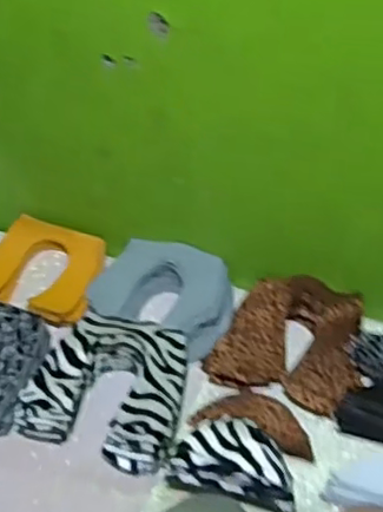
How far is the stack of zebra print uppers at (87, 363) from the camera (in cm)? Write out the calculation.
Opposite edges: (23, 388), (175, 442)
True size: about 16.8 cm
Size in pixels = sqrt((175 - 23)^2 + (442 - 388)^2) = 161 px
Focal length: about 730 px
Depth = focal length * true size / size in pixels = 730 * 16.8 / 161 = 76.2 cm
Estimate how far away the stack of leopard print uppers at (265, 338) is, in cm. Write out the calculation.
Opposite edges: (219, 340), (360, 385)
True size: about 16.0 cm
Size in pixels = sqrt((360 - 219)^2 + (385 - 340)^2) = 148 px
Depth = focal length * true size / size in pixels = 730 * 16.0 / 148 = 78.9 cm
